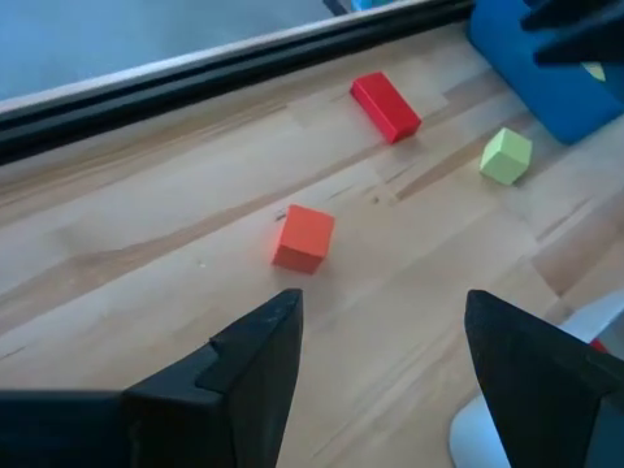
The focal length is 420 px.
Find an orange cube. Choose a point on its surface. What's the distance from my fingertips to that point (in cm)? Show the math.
Where the fingertips would meet: pixel (393, 311), depth ~ 11.0 cm
Orange cube: pixel (307, 239), depth ~ 25.5 cm
Ahead = object depth - fingertip depth = 25.5 - 11.0 = 14.5 cm
Right of the fingertips ~ -3.8 cm
Down from the fingertips ~ -1.8 cm
Straight-line distance = sqrt(ahead**2 + right**2 + down**2) = sqrt(14.5**2 + (-3.8)**2 + (-1.8)**2) = 15.1 cm
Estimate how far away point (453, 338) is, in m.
0.292
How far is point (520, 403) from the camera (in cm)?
8.1
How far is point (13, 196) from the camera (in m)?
0.244
